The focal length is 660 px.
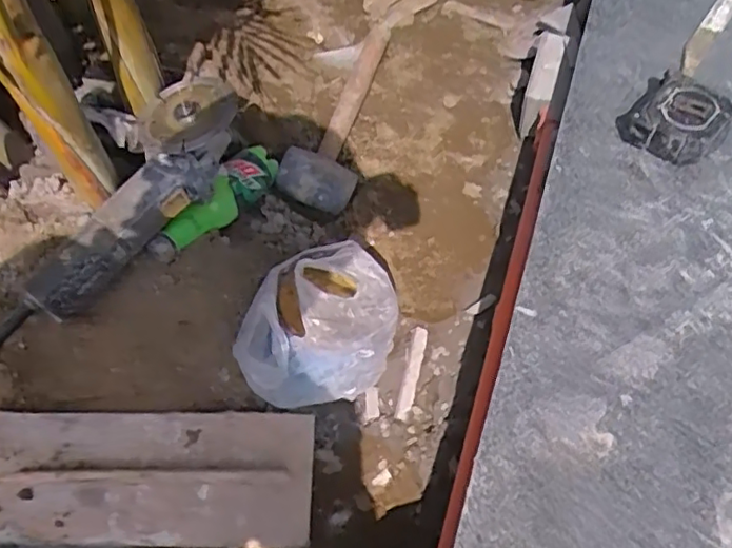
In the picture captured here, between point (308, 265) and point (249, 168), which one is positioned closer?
point (308, 265)

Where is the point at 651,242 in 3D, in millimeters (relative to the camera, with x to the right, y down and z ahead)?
(263, -29, 605)

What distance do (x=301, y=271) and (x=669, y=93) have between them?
0.403m

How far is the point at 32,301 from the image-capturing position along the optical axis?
0.631 meters

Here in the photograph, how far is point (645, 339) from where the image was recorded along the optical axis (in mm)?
553

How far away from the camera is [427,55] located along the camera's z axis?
1.004m

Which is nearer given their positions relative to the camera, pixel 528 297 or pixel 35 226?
pixel 528 297

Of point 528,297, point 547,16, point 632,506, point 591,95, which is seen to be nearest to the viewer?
point 632,506

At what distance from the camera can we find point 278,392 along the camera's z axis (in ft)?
2.236

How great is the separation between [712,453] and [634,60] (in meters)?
0.442

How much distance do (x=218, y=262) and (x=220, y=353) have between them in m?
0.105

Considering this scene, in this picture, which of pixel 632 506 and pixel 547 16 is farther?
pixel 547 16

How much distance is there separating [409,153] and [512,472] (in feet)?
1.664

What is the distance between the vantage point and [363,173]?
2.867 ft

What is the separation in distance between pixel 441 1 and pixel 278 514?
84.0cm

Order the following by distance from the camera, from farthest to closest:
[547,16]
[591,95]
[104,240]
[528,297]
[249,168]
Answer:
[547,16] > [249,168] > [591,95] > [104,240] > [528,297]

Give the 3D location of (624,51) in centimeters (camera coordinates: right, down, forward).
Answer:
(29.1, -25.2, 74.1)

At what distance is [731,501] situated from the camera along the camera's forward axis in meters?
0.482

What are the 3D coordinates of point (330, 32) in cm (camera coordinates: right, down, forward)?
(-5.9, -39.5, 107.3)

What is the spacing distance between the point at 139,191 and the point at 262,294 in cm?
16.5

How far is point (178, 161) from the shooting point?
0.668m

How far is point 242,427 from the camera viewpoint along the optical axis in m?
0.687

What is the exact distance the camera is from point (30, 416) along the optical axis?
68.0 centimetres
